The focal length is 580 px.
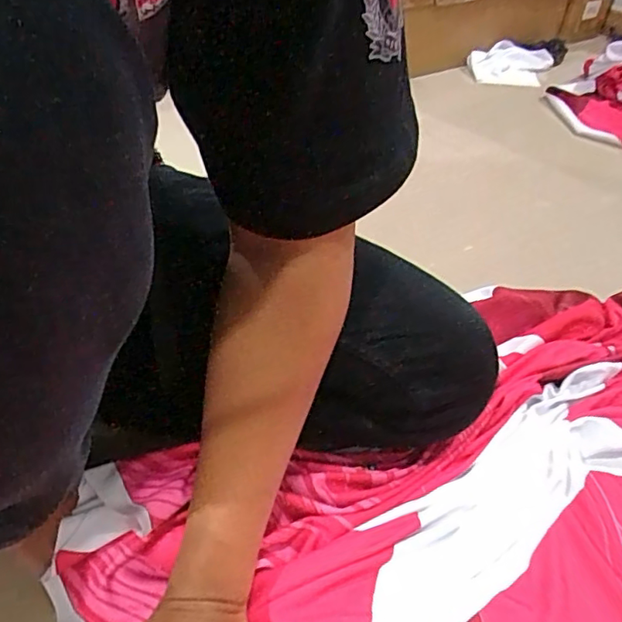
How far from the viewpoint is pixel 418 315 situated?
47.3 cm

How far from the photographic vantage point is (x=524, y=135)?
134.1 cm

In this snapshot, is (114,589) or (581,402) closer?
(114,589)

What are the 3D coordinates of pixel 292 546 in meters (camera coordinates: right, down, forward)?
(-0.015, 0.183, 0.451)

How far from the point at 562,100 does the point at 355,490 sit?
941 millimetres

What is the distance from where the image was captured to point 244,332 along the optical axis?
37.0 cm

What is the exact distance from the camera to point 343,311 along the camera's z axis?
15.03 inches

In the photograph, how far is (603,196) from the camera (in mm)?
1198

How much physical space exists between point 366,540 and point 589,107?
962 millimetres

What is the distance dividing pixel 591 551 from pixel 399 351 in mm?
227

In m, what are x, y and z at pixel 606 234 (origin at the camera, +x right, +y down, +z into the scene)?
(0.593, -0.153, 1.163)

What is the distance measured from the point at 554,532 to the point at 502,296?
0.268 meters

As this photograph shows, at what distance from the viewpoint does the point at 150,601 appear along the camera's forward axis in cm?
41.2

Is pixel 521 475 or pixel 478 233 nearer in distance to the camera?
pixel 521 475

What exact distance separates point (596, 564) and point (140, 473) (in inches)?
14.47

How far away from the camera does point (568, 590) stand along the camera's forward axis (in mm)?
449

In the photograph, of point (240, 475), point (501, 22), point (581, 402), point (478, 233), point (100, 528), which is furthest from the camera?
point (478, 233)

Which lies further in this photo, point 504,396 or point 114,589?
point 504,396

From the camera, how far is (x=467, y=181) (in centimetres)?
140.3

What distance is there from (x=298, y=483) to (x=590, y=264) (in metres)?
0.951

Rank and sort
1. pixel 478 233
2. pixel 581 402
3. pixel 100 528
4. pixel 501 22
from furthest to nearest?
pixel 478 233
pixel 501 22
pixel 581 402
pixel 100 528

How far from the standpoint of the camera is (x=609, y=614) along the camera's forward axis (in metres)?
0.437

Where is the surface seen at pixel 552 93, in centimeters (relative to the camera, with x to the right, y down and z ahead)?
(48.9, -44.0, 117.2)
